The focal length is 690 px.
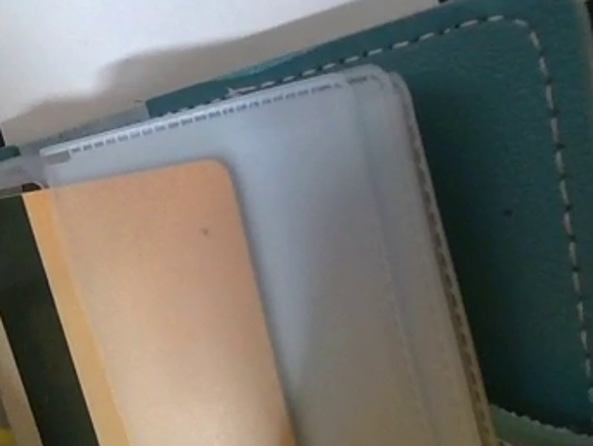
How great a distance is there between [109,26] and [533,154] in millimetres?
71

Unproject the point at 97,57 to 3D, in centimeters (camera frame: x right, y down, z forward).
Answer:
(-3.2, -2.7, 11.1)

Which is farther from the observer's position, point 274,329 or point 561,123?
point 274,329

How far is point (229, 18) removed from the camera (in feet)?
0.30

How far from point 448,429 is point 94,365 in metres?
0.06

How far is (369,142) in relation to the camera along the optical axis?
6.8cm

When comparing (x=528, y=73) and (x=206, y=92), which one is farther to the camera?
(x=206, y=92)

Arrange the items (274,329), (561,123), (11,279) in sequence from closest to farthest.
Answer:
(561,123), (274,329), (11,279)

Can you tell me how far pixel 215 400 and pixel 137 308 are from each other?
0.66 inches

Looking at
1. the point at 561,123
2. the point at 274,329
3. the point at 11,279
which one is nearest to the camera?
the point at 561,123

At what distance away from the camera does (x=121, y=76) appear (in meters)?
0.11

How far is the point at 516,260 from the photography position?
0.226 ft

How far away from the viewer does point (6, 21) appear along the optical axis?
124 millimetres

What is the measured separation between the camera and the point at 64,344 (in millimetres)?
104

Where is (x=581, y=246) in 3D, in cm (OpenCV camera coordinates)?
(2.7, 0.2, 6.4)

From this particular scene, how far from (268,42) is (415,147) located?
0.03m

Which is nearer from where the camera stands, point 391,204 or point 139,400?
point 391,204

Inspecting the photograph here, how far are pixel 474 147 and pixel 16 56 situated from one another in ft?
0.30

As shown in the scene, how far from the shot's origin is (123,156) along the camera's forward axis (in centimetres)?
8.9

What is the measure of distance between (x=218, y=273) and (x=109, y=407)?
1.37 inches

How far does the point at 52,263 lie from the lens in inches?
3.95

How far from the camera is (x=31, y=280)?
102mm

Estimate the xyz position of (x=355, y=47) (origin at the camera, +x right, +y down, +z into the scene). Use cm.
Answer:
(0.6, -1.9, 7.5)
